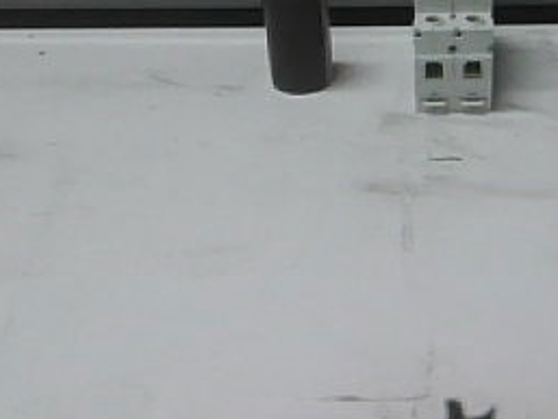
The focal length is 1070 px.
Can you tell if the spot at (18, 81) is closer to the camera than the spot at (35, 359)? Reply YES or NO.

NO

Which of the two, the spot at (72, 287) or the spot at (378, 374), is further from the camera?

spot at (72, 287)

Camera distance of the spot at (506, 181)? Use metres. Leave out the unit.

0.434

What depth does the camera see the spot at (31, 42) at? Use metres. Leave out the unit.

0.578

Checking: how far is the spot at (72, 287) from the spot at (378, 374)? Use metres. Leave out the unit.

0.123

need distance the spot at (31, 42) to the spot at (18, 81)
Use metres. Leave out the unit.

0.043

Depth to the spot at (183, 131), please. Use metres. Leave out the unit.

0.493

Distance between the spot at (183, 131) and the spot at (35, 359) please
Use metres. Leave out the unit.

0.152

